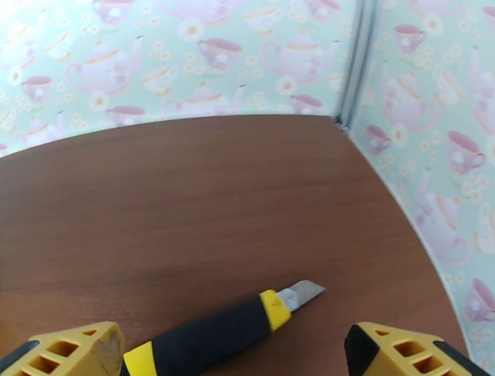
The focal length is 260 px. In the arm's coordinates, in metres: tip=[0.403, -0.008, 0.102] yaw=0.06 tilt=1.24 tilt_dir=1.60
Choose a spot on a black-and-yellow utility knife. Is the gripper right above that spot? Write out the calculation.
Black-and-yellow utility knife: pixel (229, 326)
Spot straight below the gripper: (230, 367)
Gap right in the picture ≈ -0.001 m
Gap up in the picture ≈ 0.028 m
Picture right, in the arm's axes = (cos(yaw), sin(yaw)) = (cos(0.06), sin(0.06)) = (0.998, 0.060)
Picture up, in the arm's axes = (-sin(yaw), cos(yaw)) = (-0.060, 0.998)
Move = gap right × picture right + gap up × picture up = -0.001 × (0.998, 0.060) + 0.028 × (-0.060, 0.998) = (-0.003, 0.028) m
Goal = tip + move = (0.403, -0.008) + (-0.003, 0.028) = (0.400, 0.020) m
Length of the move = √((-0.003)² + 0.028²) = 0.028 m
Lined up (within 0.02 m)? 0.028 ≥ 0.02, so no
